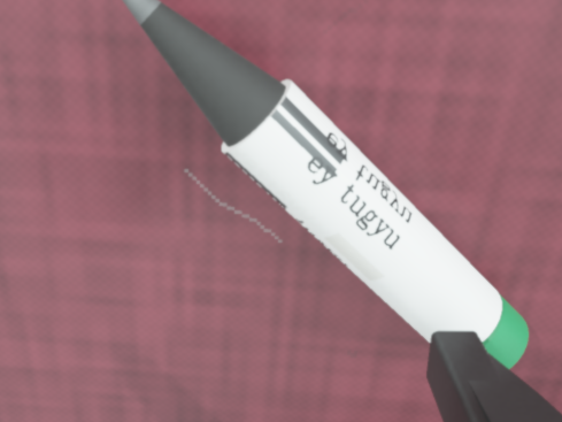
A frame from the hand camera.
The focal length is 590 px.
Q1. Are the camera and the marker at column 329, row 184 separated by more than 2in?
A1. yes

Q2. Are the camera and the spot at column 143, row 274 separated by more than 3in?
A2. yes

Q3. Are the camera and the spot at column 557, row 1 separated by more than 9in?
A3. no

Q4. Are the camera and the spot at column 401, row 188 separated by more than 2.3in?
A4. yes

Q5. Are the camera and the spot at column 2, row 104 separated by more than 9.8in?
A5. no

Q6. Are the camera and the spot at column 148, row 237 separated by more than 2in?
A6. yes

